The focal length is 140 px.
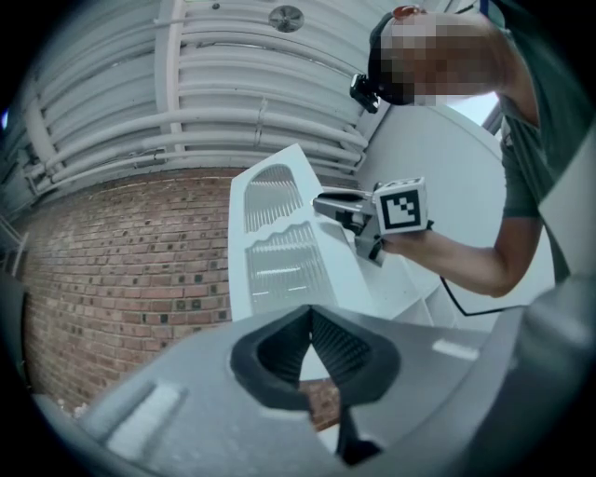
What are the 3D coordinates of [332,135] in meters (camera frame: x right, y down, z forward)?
(0.253, -0.818, 0.966)

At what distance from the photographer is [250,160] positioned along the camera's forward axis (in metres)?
1.052

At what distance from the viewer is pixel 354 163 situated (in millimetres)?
1289

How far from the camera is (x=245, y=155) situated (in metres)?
0.966

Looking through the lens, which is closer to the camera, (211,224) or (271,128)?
(211,224)

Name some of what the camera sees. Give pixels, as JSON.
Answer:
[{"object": "door", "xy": [280, 262]}]

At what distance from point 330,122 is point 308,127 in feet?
1.836

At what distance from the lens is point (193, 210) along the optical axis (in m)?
0.728

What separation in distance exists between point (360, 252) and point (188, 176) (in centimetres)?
124.1

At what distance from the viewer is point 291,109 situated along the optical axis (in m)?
1.027

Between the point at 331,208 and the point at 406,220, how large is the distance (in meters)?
0.125

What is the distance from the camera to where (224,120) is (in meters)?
0.708

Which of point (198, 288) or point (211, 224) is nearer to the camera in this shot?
point (198, 288)

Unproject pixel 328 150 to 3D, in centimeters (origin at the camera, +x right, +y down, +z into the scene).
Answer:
(23.0, -74.7, 107.9)

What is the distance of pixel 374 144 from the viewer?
4.099 ft

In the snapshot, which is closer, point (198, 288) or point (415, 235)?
point (415, 235)

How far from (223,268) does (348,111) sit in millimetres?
1746

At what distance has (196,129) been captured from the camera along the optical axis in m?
0.877
